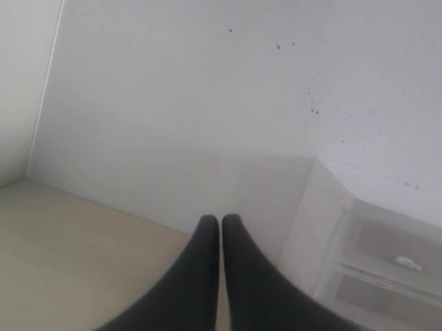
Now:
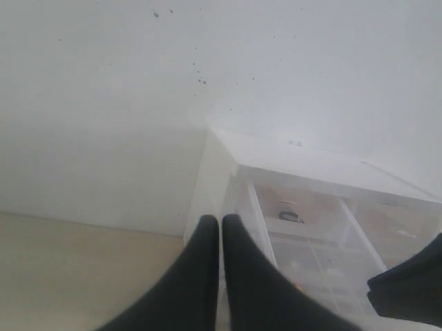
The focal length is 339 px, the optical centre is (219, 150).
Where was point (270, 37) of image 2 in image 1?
[393, 72]
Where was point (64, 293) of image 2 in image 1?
hidden
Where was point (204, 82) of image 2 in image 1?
[317, 112]
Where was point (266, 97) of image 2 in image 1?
[383, 133]
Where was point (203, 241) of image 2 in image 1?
on the gripper
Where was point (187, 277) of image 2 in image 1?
on the gripper
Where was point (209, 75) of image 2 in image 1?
[323, 106]
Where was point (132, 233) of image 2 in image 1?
hidden
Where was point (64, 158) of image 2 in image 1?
[178, 171]
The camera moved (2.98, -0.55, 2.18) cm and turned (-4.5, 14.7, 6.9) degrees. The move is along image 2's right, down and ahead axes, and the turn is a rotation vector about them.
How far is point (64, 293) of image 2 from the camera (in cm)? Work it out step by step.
In image 1: hidden, so can't triangulate
Depth ≈ 47.1 cm
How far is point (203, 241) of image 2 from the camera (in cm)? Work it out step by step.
In image 1: it moves with the camera, so can't triangulate
Depth ≈ 9.5 cm
